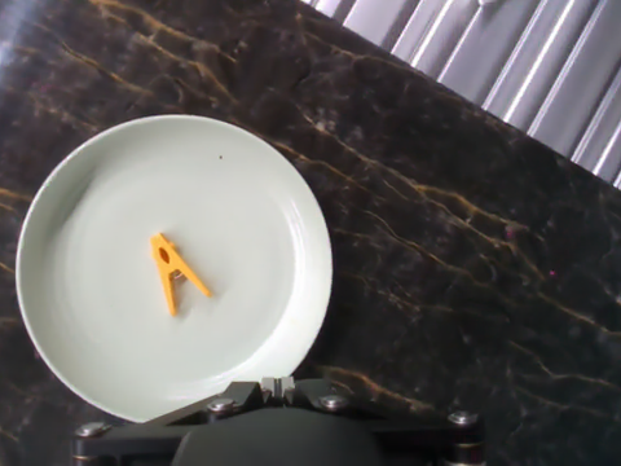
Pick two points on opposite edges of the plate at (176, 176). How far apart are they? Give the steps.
True size ≈ 19.6 cm
Edge pixels: (21, 308), (320, 212)
Apparent size = √((320 − 21)² + (308 − 212)²) = 314 px
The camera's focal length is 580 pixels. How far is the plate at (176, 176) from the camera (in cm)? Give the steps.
Depth = focal length × true size / apparent size = 580 × 19.6 / 314 = 36.2 cm
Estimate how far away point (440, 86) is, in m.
0.421
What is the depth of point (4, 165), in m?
0.389
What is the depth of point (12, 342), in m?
0.388
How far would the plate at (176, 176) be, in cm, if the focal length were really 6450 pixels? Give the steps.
Depth = focal length × true size / apparent size = 6450 × 19.6 / 314 = 402.6 cm
